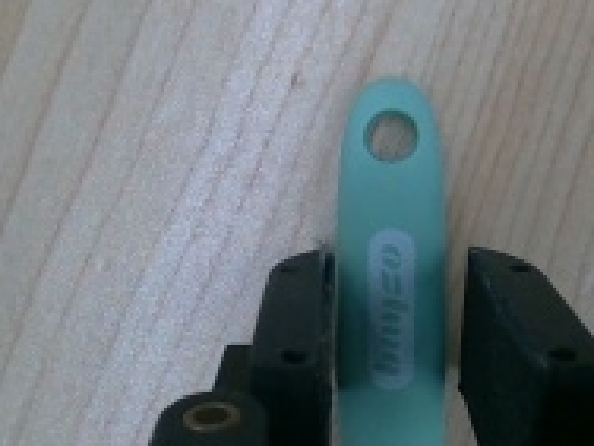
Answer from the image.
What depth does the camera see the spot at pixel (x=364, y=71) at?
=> About 11.1 cm.
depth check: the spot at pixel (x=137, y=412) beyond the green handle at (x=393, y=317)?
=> yes
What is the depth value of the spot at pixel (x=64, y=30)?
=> 11.5 cm from the camera.
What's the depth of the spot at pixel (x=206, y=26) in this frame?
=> 11.3 cm from the camera.
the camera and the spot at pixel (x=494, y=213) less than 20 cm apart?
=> yes
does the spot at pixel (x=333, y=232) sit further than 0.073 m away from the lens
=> yes
